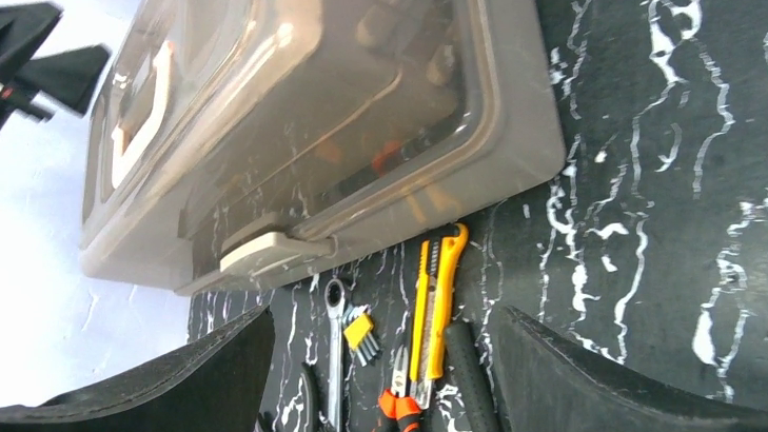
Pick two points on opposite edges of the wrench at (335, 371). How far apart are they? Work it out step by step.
Physical span ≈ 14.8 cm
Endpoints: (335, 279), (335, 430)
Apparent span = 430 − 279 = 151 px
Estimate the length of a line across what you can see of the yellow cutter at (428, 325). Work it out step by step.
Physical span ≈ 13.0 cm
Endpoints: (416, 398), (445, 237)
Apparent span = √((445 − 416)² + (398 − 237)²) = 164 px
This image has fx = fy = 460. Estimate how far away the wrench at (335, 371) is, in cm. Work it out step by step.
Distance = focal length × physical span / apparent span = 460 × 14.8 / 151 = 45.1 cm
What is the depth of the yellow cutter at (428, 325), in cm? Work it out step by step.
Distance = focal length × physical span / apparent span = 460 × 13.0 / 164 = 36.5 cm
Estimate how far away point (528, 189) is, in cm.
32.5
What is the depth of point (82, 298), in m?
0.716
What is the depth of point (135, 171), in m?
0.298
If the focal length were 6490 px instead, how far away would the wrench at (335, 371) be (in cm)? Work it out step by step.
Distance = focal length × physical span / apparent span = 6490 × 14.8 / 151 = 636.1 cm
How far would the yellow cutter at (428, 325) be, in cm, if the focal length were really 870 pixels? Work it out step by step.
Distance = focal length × physical span / apparent span = 870 × 13.0 / 164 = 69.0 cm
